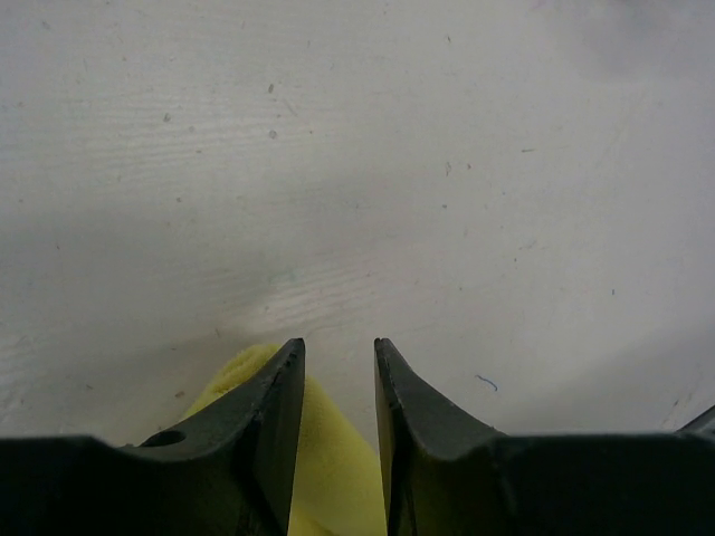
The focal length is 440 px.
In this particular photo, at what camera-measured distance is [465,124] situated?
0.235 metres

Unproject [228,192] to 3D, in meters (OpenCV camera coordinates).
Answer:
(-0.056, -0.033, 0.180)

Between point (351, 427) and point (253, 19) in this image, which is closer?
point (253, 19)

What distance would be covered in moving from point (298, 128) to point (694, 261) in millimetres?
381

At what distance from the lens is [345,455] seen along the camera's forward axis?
19.0 cm

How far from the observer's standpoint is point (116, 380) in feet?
0.553

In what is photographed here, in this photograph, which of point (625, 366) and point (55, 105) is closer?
point (55, 105)

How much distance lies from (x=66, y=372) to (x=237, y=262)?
0.074 meters

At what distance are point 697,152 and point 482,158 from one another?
0.245 meters

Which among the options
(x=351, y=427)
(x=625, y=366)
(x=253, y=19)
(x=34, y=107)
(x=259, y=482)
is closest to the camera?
(x=259, y=482)

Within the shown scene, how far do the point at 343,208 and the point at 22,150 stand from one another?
122 millimetres

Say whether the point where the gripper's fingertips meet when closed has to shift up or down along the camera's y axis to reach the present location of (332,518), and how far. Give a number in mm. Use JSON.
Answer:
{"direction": "down", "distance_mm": 85}

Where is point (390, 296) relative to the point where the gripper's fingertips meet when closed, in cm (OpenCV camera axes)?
(2.1, -1.1, 7.9)

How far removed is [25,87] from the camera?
5.64 inches

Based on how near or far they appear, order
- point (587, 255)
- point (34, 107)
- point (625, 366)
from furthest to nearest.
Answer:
point (625, 366) → point (587, 255) → point (34, 107)

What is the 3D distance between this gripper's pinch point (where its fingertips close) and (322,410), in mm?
55

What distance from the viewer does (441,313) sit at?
246 millimetres

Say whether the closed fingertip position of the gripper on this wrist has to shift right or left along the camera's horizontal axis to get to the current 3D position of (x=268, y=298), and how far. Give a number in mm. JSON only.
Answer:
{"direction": "left", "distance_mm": 35}

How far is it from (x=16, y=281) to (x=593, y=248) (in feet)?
1.069

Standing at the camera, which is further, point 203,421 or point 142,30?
point 142,30

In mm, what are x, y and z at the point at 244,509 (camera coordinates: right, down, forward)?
(-18, 36, 65)

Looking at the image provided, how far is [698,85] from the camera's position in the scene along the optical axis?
0.346 meters

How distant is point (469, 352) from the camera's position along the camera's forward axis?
10.28 inches

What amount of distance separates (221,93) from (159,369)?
0.375ft

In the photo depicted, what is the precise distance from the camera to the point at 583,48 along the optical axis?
10.78 inches

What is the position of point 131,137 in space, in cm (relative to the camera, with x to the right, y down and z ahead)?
(-8.7, -5.0, 16.0)

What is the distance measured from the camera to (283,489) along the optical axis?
97 millimetres
